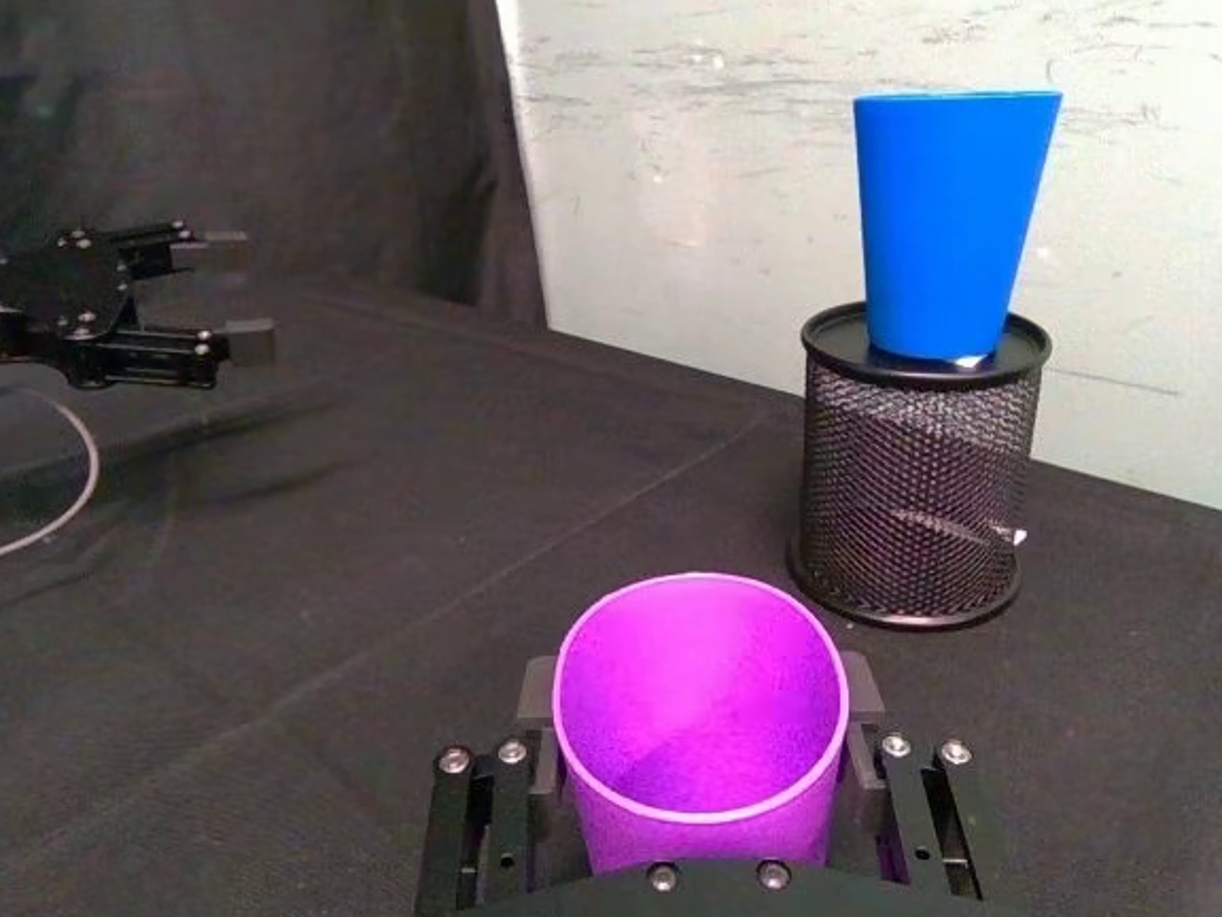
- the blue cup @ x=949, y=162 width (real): 50 millimetres
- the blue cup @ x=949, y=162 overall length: 83 millimetres
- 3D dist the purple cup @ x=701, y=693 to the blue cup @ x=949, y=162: 171 millimetres
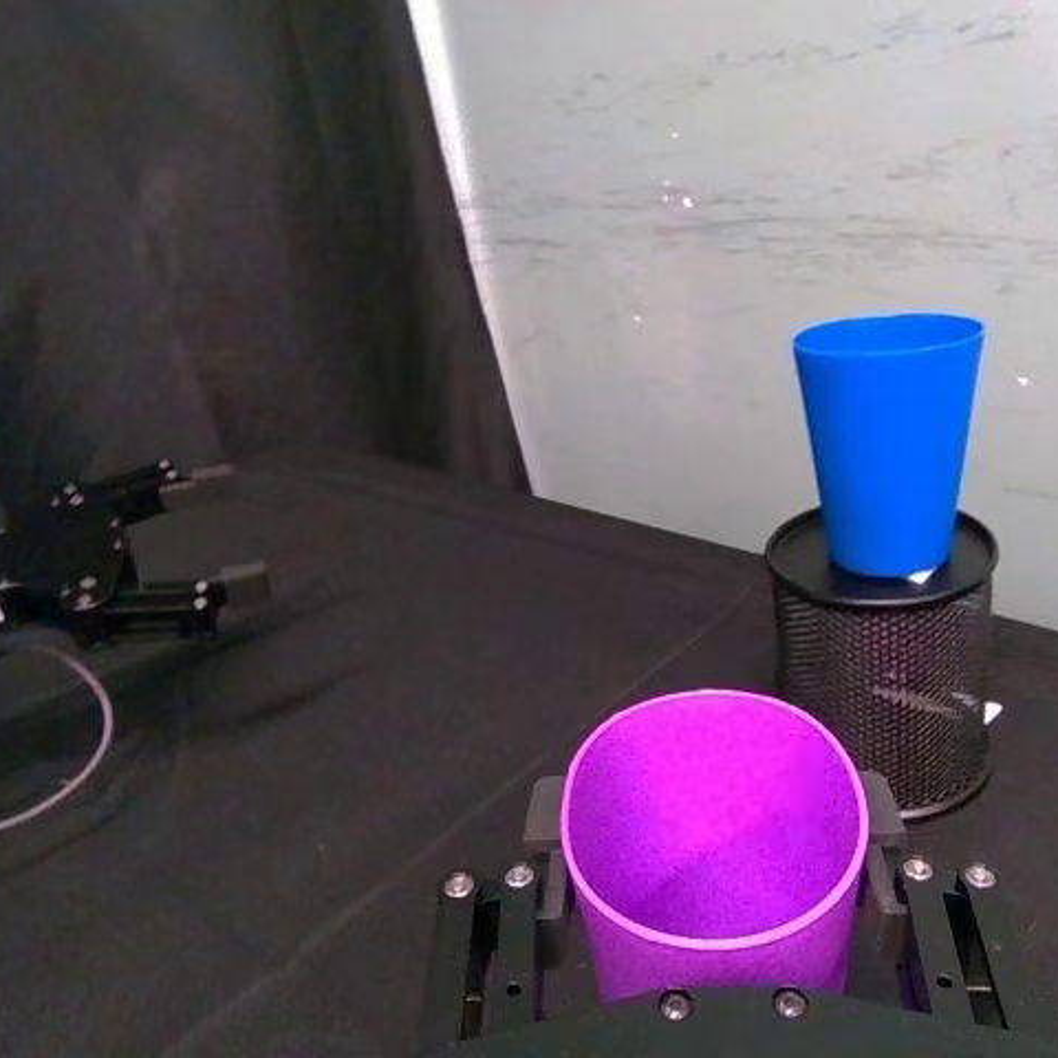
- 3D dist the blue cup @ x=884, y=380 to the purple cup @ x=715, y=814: 154 millimetres
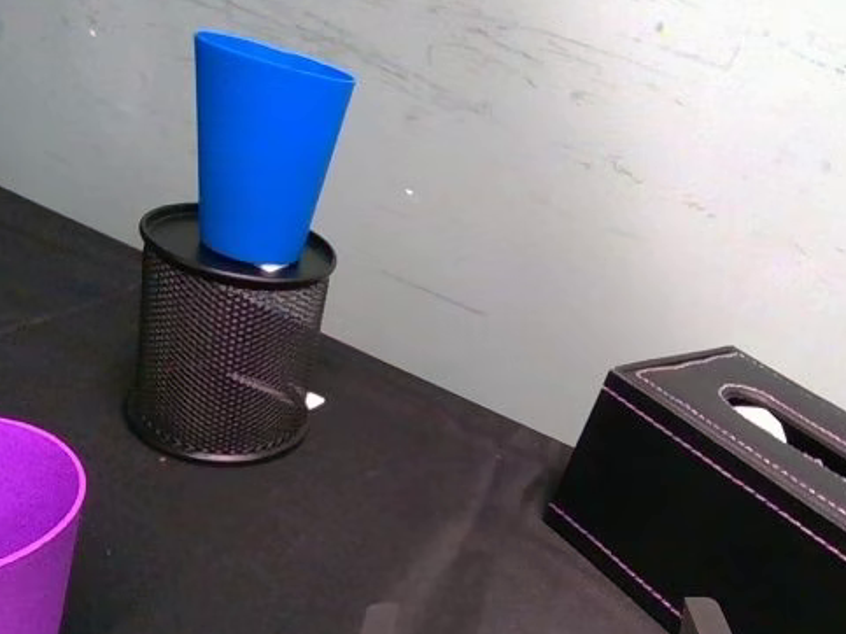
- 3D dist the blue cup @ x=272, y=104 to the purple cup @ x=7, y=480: 158 millimetres
